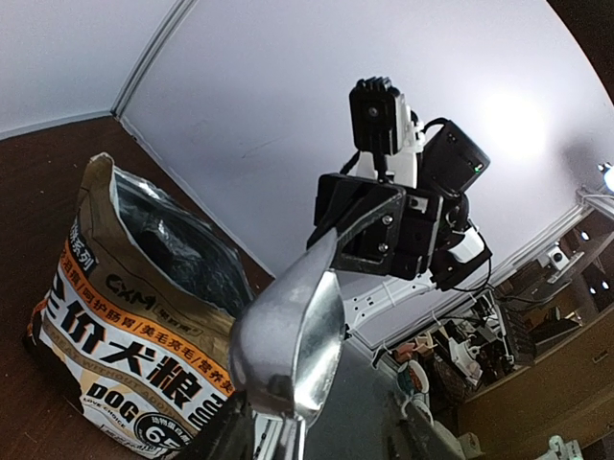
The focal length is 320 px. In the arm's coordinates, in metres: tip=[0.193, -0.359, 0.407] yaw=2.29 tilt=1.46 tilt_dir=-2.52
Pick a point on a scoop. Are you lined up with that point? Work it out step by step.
Scoop: pixel (286, 339)
Going straight down, the gripper lands at: (295, 418)
Offset right in the picture ≈ -0.017 m
Offset up in the picture ≈ 0.019 m
Picture right, in the arm's axes = (cos(yaw), sin(yaw)) = (cos(2.29), sin(2.29)) = (-0.659, 0.752)
Picture up, in the arm's axes = (-sin(yaw), cos(yaw)) = (-0.752, -0.659)
Move = offset right × picture right + offset up × picture up = -0.017 × (-0.659, 0.752) + 0.019 × (-0.752, -0.659) = (-0.003, -0.025) m
Goal = tip + move = (0.193, -0.359) + (-0.003, -0.025) = (0.190, -0.384) m
Distance to move = √((-0.003)² + (-0.025)²) = 0.025 m
Lined up (within 0.02 m)? 0.025 ≥ 0.02, so no
